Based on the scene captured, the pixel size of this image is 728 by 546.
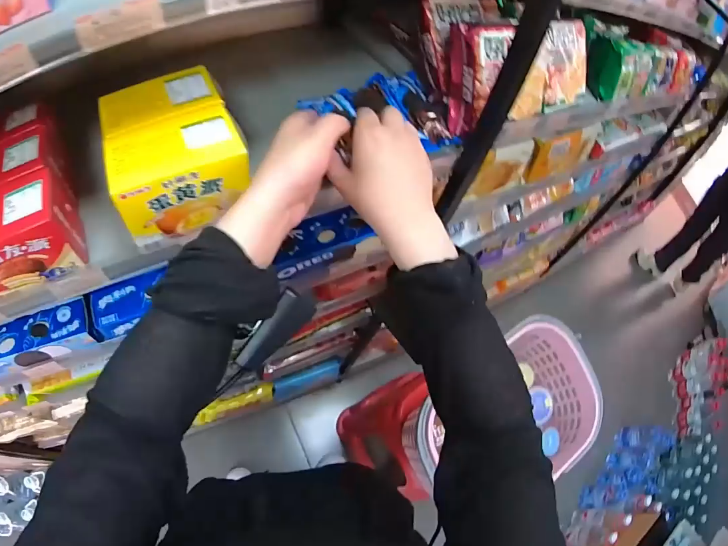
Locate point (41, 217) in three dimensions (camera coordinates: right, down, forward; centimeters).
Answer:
(-22.9, -4.2, 22.6)

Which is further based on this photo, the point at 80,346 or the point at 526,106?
the point at 526,106

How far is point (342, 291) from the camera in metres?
0.658

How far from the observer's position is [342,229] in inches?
20.25

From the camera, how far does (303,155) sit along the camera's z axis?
277mm

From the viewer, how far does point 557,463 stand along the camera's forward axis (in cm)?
76.6

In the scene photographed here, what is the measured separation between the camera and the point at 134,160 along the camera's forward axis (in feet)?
0.861

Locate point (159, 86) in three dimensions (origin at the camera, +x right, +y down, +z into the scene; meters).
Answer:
(-0.173, -0.169, 0.302)

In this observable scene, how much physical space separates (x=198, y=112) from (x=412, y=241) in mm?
197

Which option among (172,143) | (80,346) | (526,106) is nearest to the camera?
(172,143)

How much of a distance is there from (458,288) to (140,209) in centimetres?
24.4

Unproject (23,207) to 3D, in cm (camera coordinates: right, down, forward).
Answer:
(-25.0, -5.1, 22.5)

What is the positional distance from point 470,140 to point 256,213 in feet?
0.817

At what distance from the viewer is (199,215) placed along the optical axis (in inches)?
12.23

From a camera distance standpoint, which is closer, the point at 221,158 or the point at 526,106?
the point at 221,158

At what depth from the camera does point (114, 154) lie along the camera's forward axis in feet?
0.859

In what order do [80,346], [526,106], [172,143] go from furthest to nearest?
[526,106]
[80,346]
[172,143]

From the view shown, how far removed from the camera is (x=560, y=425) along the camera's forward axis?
850 millimetres

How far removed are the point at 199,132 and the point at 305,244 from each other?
0.233 meters

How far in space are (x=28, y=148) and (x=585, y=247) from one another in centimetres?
207.3

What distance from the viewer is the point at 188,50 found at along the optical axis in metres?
0.466

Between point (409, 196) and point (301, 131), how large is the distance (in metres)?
0.094
